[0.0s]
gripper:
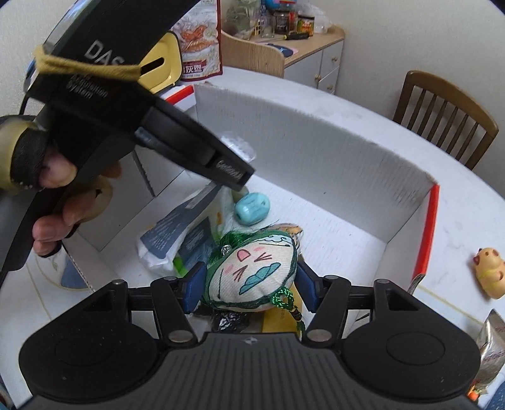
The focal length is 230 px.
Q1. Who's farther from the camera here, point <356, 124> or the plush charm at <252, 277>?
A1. That would be point <356, 124>.

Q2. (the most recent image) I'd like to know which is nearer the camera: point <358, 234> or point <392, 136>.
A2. Should be point <358, 234>.

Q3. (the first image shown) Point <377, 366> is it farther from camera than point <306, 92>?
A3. no

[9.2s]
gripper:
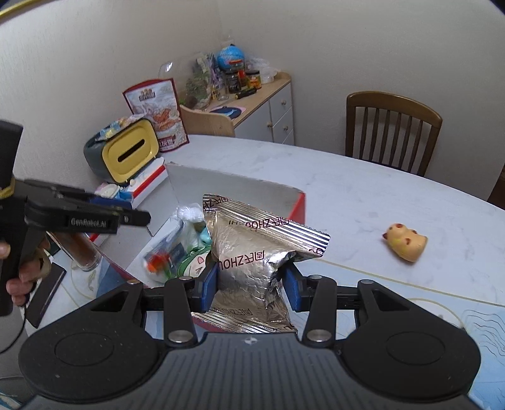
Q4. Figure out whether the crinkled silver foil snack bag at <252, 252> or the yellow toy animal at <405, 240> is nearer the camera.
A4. The crinkled silver foil snack bag is closer to the camera.

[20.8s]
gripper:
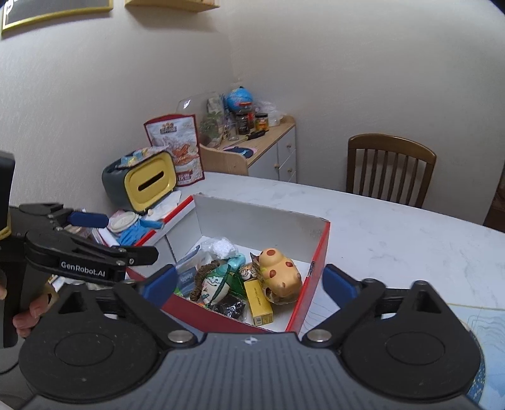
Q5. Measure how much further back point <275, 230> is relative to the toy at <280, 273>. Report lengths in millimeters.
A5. Approximately 106 mm.

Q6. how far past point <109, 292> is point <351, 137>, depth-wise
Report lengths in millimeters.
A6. About 918 mm.

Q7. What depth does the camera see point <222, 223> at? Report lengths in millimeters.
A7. Point <222, 223> sits about 485 mm away.

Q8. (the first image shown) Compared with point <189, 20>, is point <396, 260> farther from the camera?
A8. no

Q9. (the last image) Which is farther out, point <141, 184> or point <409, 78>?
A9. Point <409, 78> is the more distant one.

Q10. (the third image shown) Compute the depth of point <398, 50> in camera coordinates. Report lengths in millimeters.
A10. Somewhere near 733 mm.

